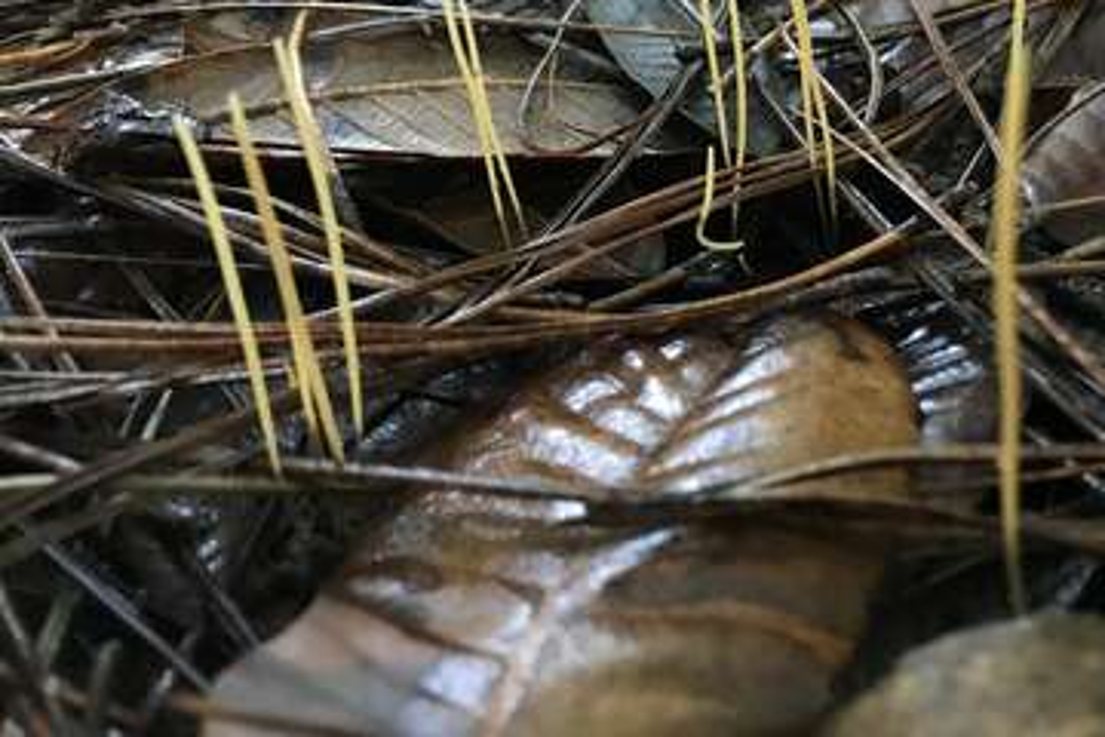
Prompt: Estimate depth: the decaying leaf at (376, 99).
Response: 32.3 cm.

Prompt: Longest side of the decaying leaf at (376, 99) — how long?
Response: 9.0 cm.

